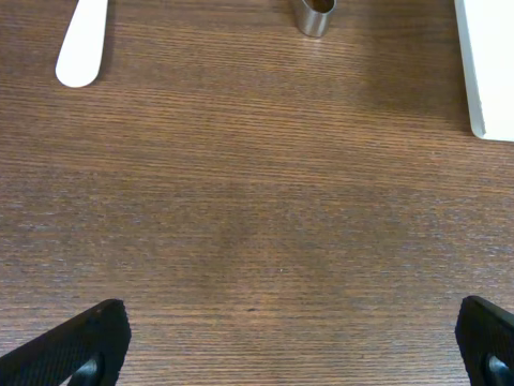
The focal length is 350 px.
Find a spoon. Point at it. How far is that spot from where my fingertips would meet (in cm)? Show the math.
Where the fingertips would meet: at (291, 317), depth ≈ 9.5 cm
Spoon: at (78, 60), depth ≈ 19.2 cm
Ahead = object depth − fingertip depth = 19.2 − 9.5 = 9.7 cm
Right of the fingertips ≈ -12.0 cm
Down from the fingertips ≈ -10.8 cm
Straight-line distance = √(ahead² + right² + down²) = √(9.7² + (-12.0)² + (-10.8)²) = 18.8 cm
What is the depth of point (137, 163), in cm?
18.1
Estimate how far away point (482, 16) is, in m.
0.168
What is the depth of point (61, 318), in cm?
15.8
